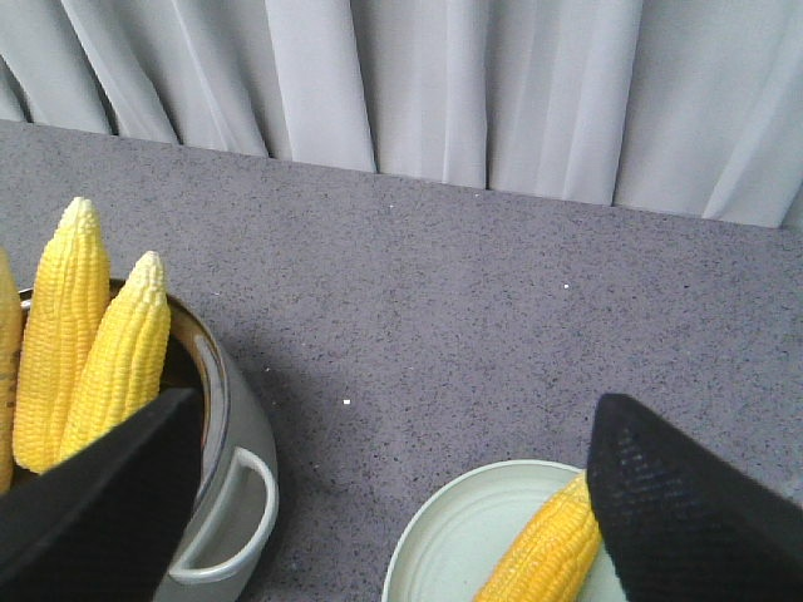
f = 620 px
With the picture turned half a revolution, where would the corn lie relative to the gripper, right or left? left
Bucketing x into two bins where bin 0 is the left half, which does the corn fall in, column 0 or column 1? column 1
